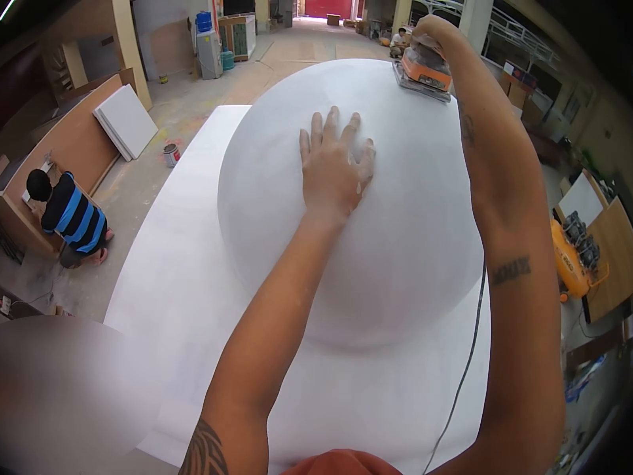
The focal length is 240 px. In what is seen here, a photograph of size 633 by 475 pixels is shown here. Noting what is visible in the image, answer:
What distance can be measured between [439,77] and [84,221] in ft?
6.512

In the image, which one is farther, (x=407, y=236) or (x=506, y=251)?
(x=407, y=236)

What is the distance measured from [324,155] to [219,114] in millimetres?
1156

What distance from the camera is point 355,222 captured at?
36.0 cm

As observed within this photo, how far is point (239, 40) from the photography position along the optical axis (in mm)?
3592

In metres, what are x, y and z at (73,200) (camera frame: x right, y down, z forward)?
(-1.618, -0.226, 0.985)

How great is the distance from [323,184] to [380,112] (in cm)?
16.8

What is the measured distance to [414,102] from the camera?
1.176ft

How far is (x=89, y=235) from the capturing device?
3.828ft

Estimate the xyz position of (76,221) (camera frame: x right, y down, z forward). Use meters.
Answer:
(-1.663, -0.092, 1.061)

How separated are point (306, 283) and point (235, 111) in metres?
1.243

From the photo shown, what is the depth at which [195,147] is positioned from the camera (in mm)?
968

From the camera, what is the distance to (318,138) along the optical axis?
1.126 feet

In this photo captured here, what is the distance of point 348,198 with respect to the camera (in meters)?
0.320

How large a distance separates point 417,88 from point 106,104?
2909 millimetres

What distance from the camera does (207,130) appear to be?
3.477ft

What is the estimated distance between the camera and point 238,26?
11.256 feet

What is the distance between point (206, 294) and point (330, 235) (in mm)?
414

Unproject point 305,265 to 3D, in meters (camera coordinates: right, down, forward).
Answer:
(-0.012, 0.030, 0.266)
